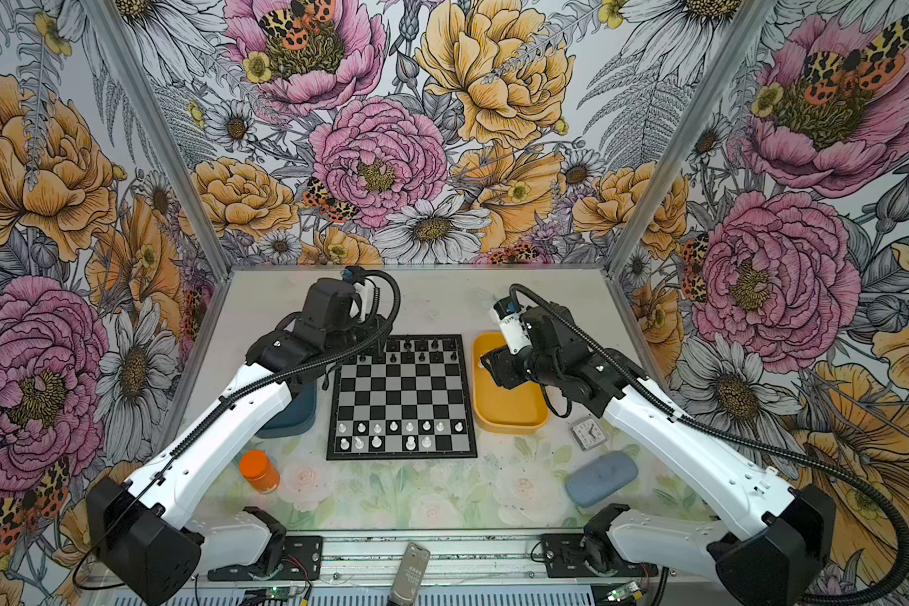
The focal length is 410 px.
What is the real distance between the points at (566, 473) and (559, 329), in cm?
43.8
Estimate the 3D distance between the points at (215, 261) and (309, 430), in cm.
61.4
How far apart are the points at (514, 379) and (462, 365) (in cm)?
30.8
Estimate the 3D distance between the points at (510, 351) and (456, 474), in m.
0.326
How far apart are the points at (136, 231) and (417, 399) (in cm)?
71.3
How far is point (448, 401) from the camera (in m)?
0.940
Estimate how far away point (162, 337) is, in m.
0.970
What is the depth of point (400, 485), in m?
0.838
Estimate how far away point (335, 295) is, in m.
0.557
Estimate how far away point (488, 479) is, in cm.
84.9
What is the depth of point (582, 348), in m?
0.591
